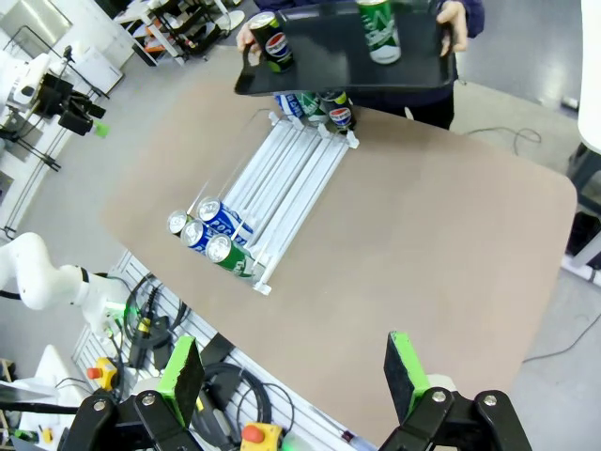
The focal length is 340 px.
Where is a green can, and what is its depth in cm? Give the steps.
Pixel: (223, 253)
Edge pixels: (225, 269), (242, 247)
Apparent span = sqrt((242 - 225)^2 + (269 - 247)^2) = 28 px
Actual span ≈ 4.9 cm
Depth = focal length * actual span / apparent span = 340 * 4.9 / 28 = 59.5 cm
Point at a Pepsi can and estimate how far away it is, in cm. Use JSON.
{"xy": [220, 218], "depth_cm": 61.3}
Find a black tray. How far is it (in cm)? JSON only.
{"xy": [324, 33], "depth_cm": 61.9}
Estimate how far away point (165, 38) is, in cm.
275.8
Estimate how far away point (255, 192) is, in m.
0.76
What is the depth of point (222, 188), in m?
0.82
